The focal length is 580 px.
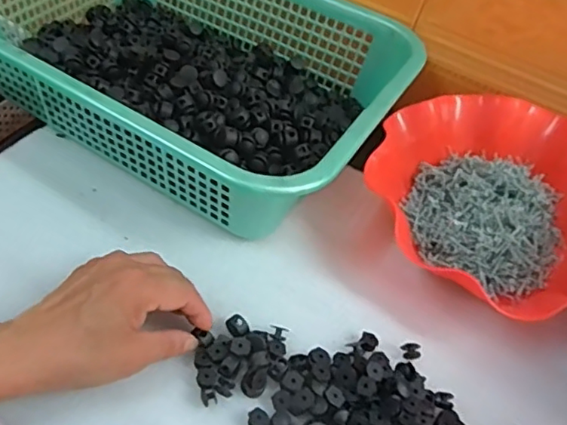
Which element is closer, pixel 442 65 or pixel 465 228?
pixel 465 228

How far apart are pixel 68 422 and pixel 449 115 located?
0.43 metres

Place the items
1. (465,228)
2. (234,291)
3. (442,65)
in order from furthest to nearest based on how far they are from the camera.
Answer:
(442,65) → (465,228) → (234,291)

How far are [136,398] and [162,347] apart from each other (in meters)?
0.04

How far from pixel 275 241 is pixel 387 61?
23.6 cm

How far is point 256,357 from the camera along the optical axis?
1.361 ft

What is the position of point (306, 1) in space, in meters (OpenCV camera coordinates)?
(0.021, -0.224, 0.617)

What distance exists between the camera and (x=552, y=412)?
1.473 ft

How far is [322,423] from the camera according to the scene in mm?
392

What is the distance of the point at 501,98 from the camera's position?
0.58 metres

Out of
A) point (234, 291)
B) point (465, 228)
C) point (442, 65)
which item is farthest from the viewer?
point (442, 65)

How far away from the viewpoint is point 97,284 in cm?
35.8

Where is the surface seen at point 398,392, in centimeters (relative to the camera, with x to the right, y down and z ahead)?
(7.5, 12.2, 41.1)

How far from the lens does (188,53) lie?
560mm

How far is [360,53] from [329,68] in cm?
3.7

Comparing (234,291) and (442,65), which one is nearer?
(234,291)

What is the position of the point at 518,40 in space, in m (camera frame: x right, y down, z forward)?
(0.214, -0.161, 0.571)

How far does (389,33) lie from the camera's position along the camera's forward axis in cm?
59.7

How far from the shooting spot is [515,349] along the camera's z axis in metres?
0.48

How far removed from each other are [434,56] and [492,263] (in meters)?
0.23

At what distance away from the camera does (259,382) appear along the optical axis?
40.8cm

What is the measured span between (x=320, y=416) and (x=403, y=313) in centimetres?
12.3
